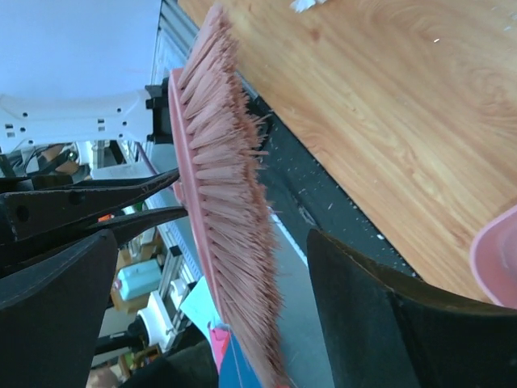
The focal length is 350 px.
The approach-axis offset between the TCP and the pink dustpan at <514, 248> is 5.6 cm.
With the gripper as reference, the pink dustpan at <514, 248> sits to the right.
